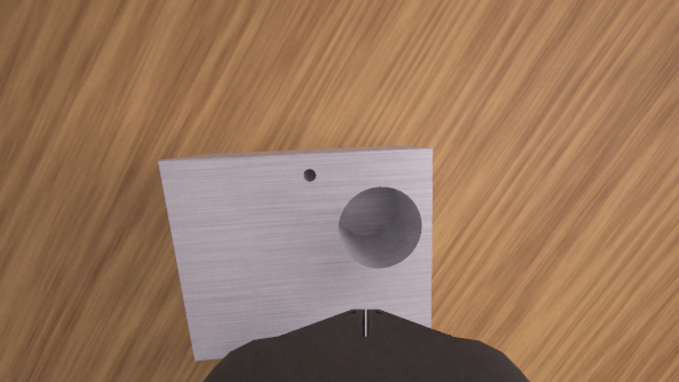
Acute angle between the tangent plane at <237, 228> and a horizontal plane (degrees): 0°
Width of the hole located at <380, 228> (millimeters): 39 millimetres
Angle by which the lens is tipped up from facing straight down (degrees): 9°
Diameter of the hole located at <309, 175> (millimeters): 5 millimetres
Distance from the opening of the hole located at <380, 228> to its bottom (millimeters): 54 millimetres
